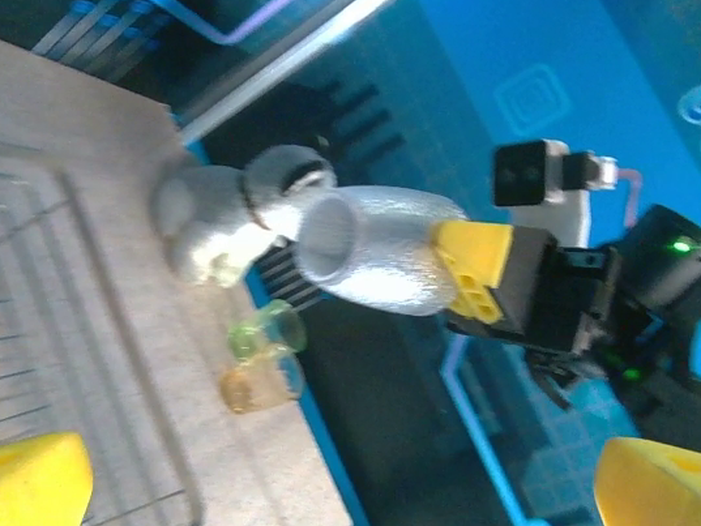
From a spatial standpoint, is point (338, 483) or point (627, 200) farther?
point (338, 483)

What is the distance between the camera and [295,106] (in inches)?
31.98

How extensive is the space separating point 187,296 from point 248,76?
0.379m

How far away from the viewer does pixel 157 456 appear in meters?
0.474

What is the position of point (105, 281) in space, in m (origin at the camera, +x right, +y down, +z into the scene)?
(-0.252, 0.019, 0.511)

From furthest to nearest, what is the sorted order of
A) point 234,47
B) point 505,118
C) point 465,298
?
point 234,47
point 505,118
point 465,298

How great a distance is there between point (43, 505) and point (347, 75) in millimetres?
773

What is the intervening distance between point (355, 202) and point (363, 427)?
1.951ft

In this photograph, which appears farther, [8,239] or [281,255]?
[281,255]

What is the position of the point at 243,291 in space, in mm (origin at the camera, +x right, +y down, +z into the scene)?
(-159, 43, 750)

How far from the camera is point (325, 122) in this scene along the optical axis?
0.795 meters

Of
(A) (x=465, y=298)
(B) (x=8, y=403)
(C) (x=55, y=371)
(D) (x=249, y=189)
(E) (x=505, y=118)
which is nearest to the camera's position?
(A) (x=465, y=298)

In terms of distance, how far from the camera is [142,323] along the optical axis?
1.774ft

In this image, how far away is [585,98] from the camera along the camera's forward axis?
2.174ft

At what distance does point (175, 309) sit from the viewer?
0.598 meters

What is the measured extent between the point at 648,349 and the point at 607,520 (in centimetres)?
28.5

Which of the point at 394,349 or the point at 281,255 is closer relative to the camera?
the point at 394,349

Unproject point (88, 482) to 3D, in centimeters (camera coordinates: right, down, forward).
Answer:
(-4.9, 4.1, 9.2)

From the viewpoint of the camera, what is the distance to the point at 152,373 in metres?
0.518

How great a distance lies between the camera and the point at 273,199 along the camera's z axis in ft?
1.953

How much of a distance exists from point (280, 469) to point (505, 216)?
1.467 feet

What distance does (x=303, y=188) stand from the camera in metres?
0.591

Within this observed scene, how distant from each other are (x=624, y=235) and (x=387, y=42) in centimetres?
52.5
